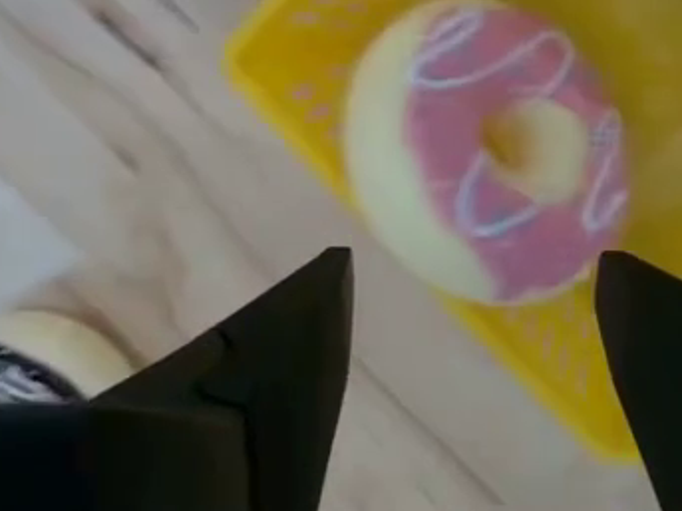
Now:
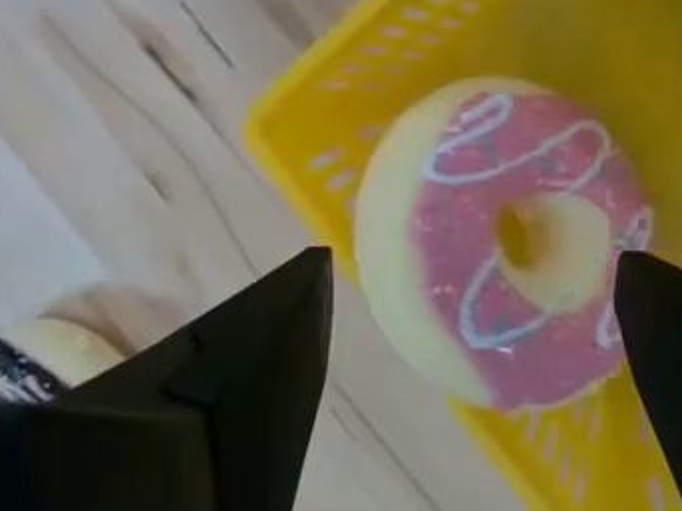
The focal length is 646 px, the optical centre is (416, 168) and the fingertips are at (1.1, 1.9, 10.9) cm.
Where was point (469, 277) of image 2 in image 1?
[462, 172]
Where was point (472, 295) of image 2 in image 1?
[466, 189]
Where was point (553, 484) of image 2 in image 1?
[554, 374]
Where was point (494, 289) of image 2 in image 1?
[485, 184]
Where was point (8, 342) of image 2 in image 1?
out of view
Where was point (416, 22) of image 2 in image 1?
out of view
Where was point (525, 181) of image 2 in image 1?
[502, 87]
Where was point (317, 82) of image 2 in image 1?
[289, 15]
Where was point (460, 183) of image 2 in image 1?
[445, 88]
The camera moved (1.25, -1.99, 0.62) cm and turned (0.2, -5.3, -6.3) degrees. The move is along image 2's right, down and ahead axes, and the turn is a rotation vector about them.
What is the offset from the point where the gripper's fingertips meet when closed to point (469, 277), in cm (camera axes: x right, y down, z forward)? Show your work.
In image 1: (462, 172)
Lens distortion: small
With the camera's turn undone = (462, 172) rotated by (-0.2, 5.3, 6.3) degrees = (522, 183)
Shift in y = 183 - 277 = -94 px
Pixels from centre = 183 - 168 = 15 px
Depth = (focal length * move down - pixels from centre * move ahead) / shift = (646 * (-1.99) - 15 * 0.62) / (-94) = (-1285.54 - 9.3) / (-94) = -1294.84 / (-94) = 13.8 cm
Right of the camera = (x - centre x) * depth / focal length = (469 - 416) * 13.8 / 646 = 1.1 cm
Down from the camera = (y - centre y) * depth / focal length = (277 - 168) * 13.8 / 646 = 2.3 cm
Offset = (right, down, depth) - fingertips = (1.1, 2.3, 13.8) - (1.1, 1.9, 10.9) = (0.0, 0.4, 2.9) cm
Between the fingers? no
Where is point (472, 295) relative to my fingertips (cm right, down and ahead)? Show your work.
In image 1: (466, 189)
Lens distortion: small
With the camera's turn undone = (466, 189) rotated by (-0.2, 5.3, 6.3) degrees = (524, 200)
Shift in y = 200 - 295 = -95 px
Pixels from centre = 200 - 168 = 32 px
Depth = (focal length * move down - pixels from centre * move ahead) / shift = (646 * (-1.99) - 32 * 0.62) / (-95) = (-1285.54 - 19.84) / (-95) = -1305.38 / (-95) = 13.7 cm
Right of the camera = (x - centre x) * depth / focal length = (472 - 416) * 13.7 / 646 = 1.2 cm
Down from the camera = (y - centre y) * depth / focal length = (295 - 168) * 13.7 / 646 = 2.7 cm
Offset = (right, down, depth) - fingertips = (1.2, 2.7, 13.7) - (1.1, 1.9, 10.9) = (0.1, 0.8, 2.8) cm
Between the fingers? no
